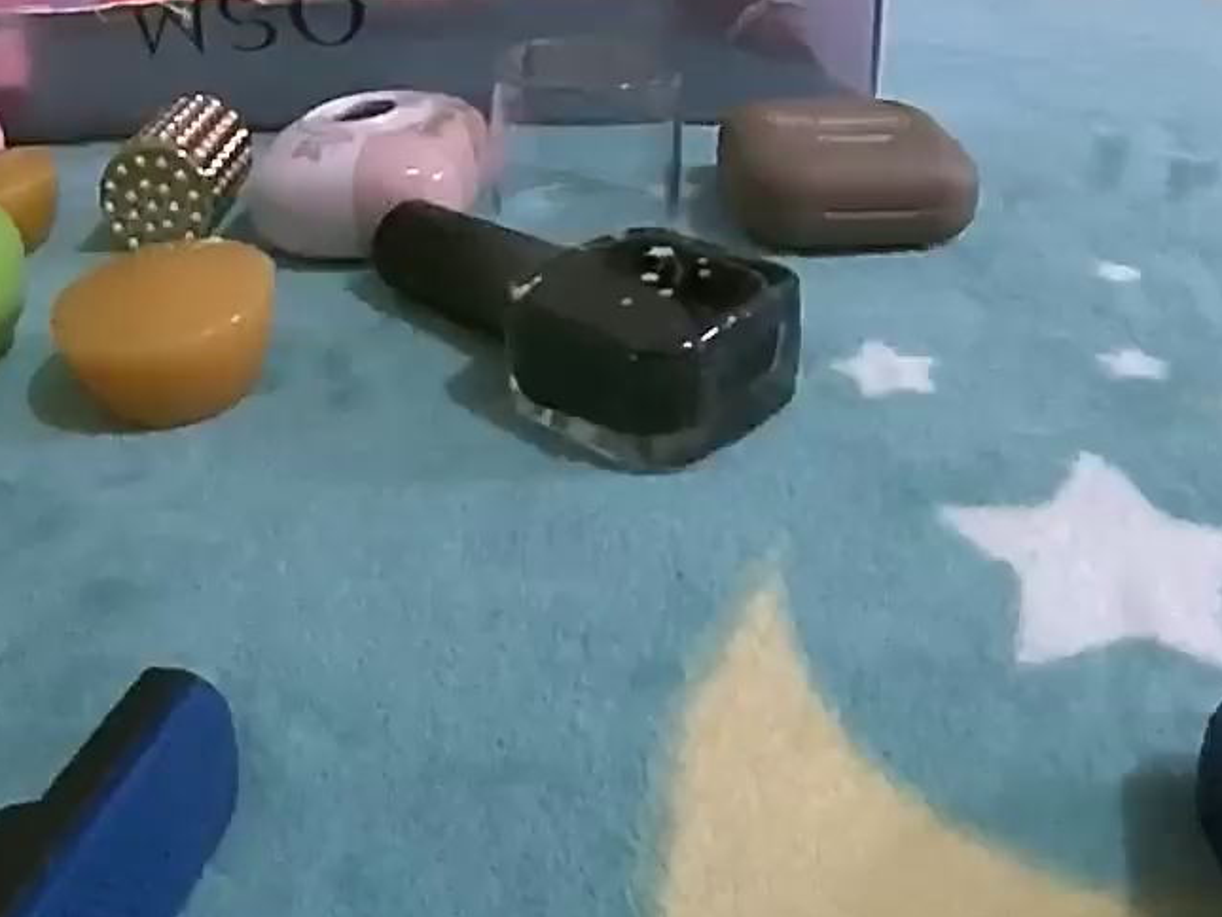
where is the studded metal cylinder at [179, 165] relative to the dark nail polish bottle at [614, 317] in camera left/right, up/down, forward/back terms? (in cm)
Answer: left 9.2 centimeters, up 3.3 centimeters, forward 5.2 centimeters
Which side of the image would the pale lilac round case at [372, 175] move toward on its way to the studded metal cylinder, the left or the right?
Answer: left
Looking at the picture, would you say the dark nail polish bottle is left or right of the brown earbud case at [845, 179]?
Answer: left
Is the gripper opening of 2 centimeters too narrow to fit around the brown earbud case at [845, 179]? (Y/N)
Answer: Y
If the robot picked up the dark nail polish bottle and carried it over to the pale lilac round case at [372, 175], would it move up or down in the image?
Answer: up
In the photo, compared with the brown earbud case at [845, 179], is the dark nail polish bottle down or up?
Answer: down
